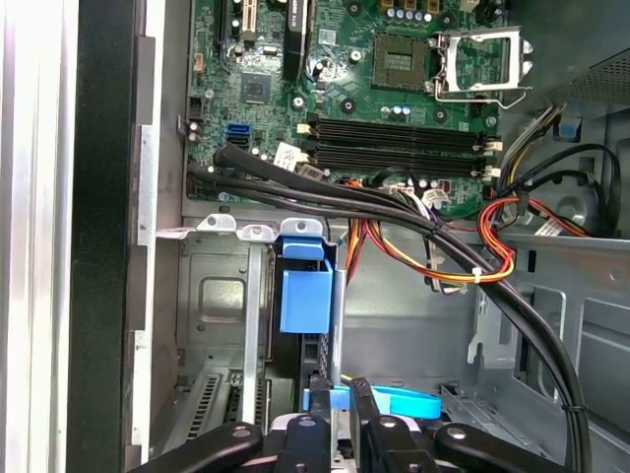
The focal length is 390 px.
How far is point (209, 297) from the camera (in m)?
0.309
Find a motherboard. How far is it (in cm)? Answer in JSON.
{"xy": [318, 83], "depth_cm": 29.6}
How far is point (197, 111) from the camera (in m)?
0.282
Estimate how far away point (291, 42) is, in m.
0.231
